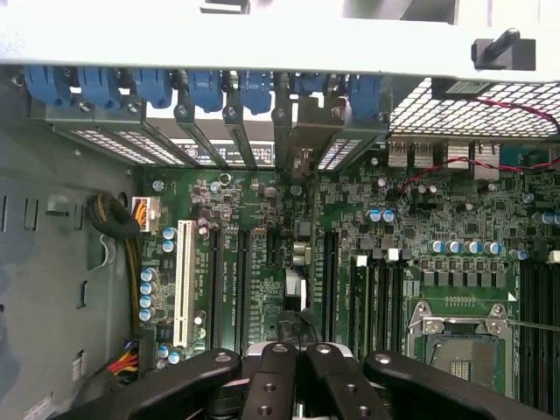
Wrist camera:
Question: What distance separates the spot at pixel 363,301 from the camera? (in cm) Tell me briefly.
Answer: It's about 24.6 cm away.

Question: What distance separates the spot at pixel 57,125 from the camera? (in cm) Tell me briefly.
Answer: It's about 14.6 cm away.

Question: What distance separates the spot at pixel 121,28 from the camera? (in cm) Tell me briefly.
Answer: It's about 10.0 cm away.

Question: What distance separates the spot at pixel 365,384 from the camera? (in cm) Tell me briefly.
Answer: It's about 8.6 cm away.

